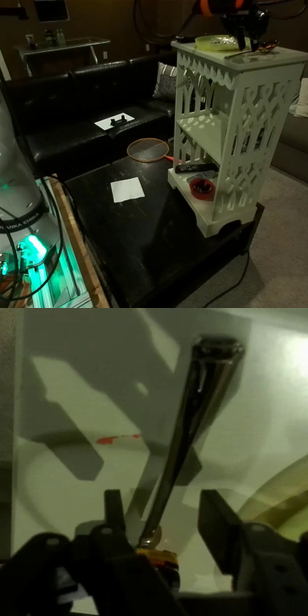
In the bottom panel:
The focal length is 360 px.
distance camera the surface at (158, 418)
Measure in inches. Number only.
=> 6.2
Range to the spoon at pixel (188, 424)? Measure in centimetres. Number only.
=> 15.6
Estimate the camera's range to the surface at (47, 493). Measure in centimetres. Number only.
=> 18.5
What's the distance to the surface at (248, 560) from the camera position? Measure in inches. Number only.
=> 4.5
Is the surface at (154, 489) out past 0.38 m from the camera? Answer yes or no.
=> No.
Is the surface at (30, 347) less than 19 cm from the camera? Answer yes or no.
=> Yes.
